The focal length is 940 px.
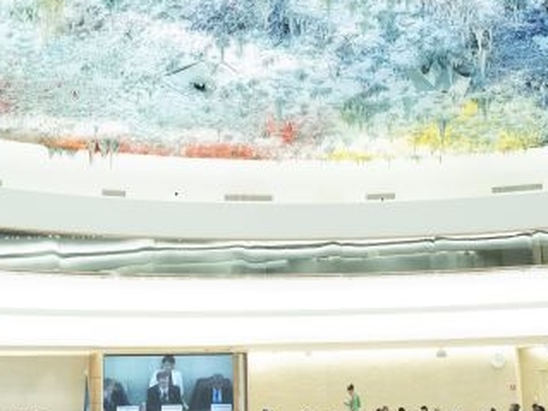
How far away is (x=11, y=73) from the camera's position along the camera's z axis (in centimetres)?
1148

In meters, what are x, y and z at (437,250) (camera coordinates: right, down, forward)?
(2.95, 0.82, 17.10)

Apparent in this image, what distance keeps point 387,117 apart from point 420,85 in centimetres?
148

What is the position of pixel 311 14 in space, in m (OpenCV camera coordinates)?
(0.39, -2.02, 10.05)

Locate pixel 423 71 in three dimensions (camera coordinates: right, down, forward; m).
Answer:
(1.82, -1.63, 11.61)

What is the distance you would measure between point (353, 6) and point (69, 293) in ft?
26.3

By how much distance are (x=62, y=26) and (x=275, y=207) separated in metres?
7.04

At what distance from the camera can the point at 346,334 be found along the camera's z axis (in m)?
18.9

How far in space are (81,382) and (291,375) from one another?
4.75 meters

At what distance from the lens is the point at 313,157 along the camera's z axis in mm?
15961

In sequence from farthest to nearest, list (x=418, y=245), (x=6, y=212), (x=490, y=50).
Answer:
(x=418, y=245) > (x=6, y=212) > (x=490, y=50)

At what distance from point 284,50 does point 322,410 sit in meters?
12.1

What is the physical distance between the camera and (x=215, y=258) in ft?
54.2

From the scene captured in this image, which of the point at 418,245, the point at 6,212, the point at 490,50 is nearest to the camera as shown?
the point at 490,50

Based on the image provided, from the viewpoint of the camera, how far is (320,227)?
16638 mm

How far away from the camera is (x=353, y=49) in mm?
10977

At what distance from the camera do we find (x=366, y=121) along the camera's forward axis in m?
13.6

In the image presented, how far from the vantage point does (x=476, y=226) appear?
16704mm

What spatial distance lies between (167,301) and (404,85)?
6707mm

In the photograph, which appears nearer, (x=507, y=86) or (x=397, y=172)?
(x=507, y=86)

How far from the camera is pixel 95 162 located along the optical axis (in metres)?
15.9

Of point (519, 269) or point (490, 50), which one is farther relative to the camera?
point (519, 269)
